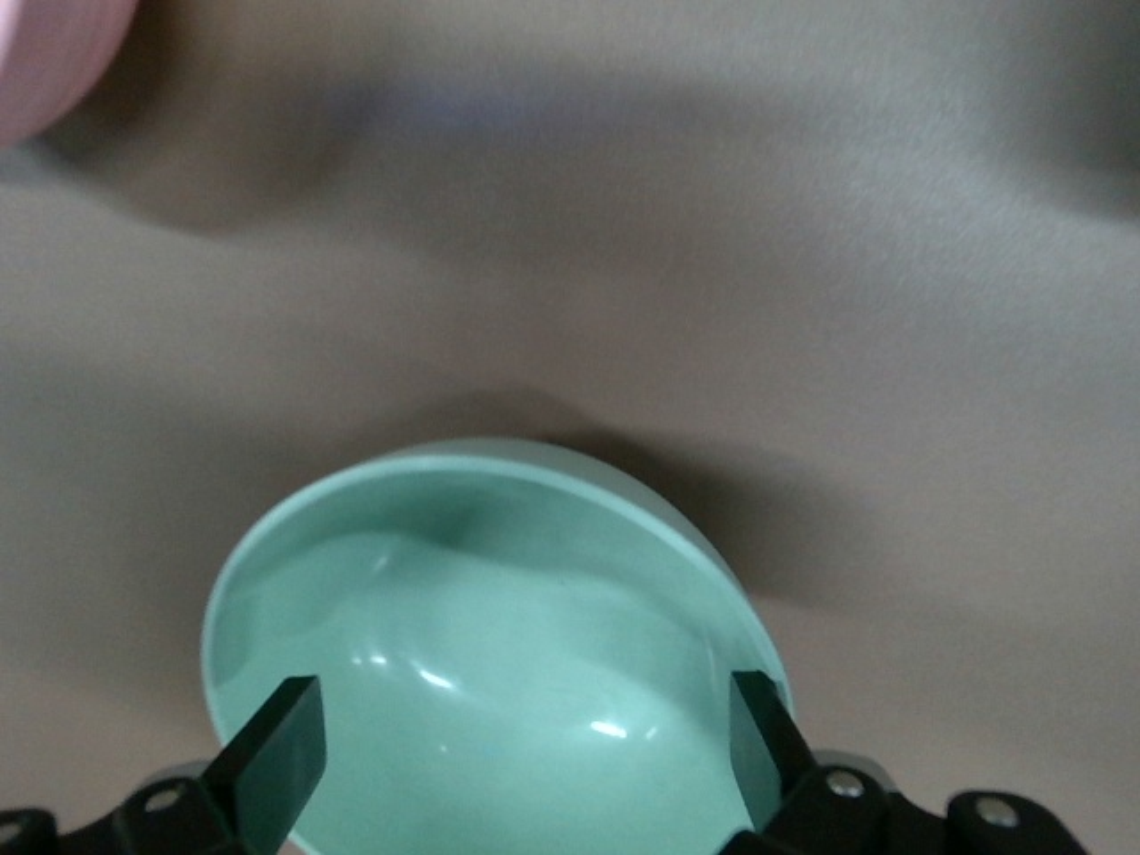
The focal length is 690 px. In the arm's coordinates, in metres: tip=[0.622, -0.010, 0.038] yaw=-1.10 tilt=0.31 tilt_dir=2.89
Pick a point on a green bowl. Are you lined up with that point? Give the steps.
Green bowl: at (524, 636)
Spot straight below the gripper: (560, 599)
Gap right in the image ≈ -0.011 m
Gap up in the image ≈ -0.013 m
Image right, in the arm's axes = (cos(yaw), sin(yaw)) = (cos(-1.10), sin(-1.10)) = (0.454, -0.891)
Image up, in the arm's axes = (-sin(yaw), cos(yaw)) = (0.891, 0.454)
Move = gap right · image right + gap up · image up = -0.011 · (0.454, -0.891) + (-0.013) · (0.891, 0.454) = (-0.017, 0.004) m
Goal = tip + move = (0.622, -0.010) + (-0.017, 0.004) = (0.605, -0.006) m
Distance to move = √((-0.017)² + 0.004²) = 0.017 m
Lined up (within 0.02 m)? 0.017 < 0.02, so yes
